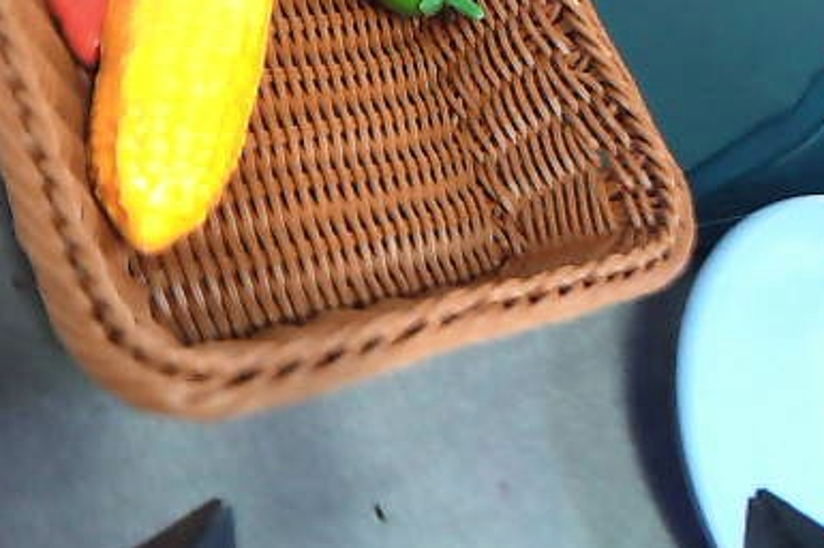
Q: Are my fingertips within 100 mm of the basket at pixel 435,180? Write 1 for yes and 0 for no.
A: 0
